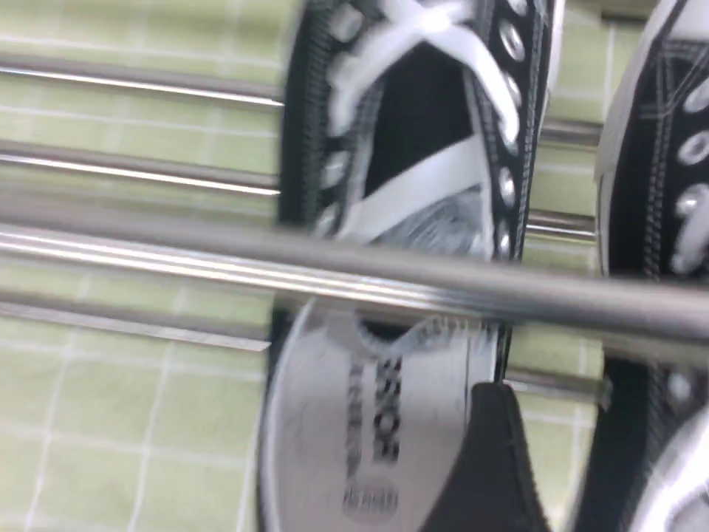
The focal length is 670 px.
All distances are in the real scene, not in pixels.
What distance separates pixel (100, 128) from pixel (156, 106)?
3.1 cm
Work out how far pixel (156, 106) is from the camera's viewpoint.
35.9 cm
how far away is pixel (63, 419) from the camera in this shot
33.0 cm
